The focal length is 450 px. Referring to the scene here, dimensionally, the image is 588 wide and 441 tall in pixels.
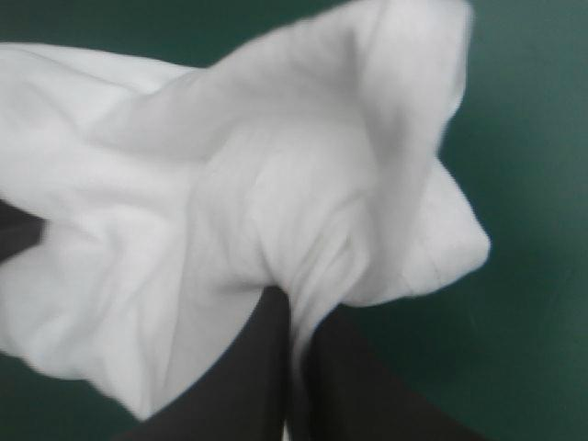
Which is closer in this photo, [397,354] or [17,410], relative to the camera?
[397,354]

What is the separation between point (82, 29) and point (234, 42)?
0.250ft

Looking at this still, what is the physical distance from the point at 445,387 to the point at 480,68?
11.4 cm

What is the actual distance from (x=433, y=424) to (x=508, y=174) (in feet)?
0.359

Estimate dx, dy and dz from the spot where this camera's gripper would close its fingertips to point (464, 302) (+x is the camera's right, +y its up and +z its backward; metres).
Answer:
(0.060, -0.005, -0.040)

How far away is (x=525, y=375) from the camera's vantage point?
0.525ft

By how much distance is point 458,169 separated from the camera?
15.6 centimetres

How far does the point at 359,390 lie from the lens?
0.238 feet

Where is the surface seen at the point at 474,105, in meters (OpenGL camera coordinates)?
(0.060, 0.031, -0.151)

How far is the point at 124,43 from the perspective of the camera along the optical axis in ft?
0.644

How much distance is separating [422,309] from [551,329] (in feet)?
0.138

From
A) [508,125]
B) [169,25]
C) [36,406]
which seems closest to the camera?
[508,125]

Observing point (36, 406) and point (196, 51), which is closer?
point (196, 51)

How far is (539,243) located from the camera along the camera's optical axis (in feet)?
0.496

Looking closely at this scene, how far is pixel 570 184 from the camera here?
145 mm

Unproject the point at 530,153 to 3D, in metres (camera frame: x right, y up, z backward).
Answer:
(0.077, 0.015, -0.147)

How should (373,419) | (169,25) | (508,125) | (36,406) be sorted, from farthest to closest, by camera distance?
(36,406)
(169,25)
(508,125)
(373,419)

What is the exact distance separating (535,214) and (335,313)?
88 millimetres

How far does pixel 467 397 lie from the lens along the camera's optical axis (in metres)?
0.168

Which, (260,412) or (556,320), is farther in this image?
(556,320)

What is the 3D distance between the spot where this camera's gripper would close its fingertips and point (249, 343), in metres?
0.035

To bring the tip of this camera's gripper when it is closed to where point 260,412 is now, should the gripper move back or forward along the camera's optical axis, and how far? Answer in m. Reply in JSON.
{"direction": "back", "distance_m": 0.056}

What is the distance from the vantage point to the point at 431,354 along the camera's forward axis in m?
0.170

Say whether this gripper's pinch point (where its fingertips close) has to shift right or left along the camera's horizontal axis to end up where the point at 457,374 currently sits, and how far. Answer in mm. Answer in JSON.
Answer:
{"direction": "right", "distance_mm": 59}

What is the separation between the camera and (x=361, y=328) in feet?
0.586

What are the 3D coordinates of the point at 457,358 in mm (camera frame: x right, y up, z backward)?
(60, -58, -166)

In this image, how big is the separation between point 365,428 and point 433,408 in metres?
0.013
